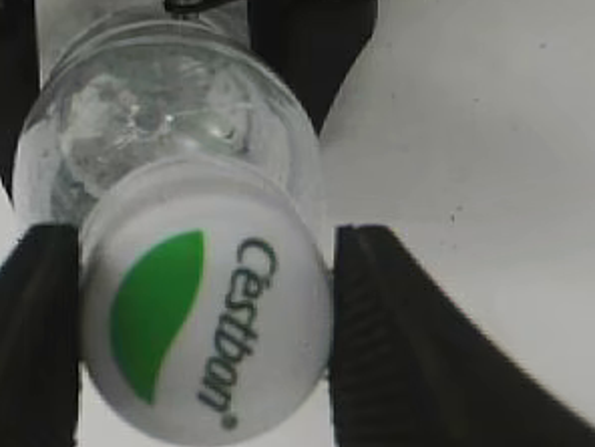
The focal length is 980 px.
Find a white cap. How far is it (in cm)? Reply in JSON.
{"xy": [208, 313], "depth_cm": 11.1}
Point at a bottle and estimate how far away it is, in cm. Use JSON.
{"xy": [189, 262], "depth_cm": 11.0}
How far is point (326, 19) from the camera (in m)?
0.230
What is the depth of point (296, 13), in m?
0.229
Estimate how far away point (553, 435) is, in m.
0.075
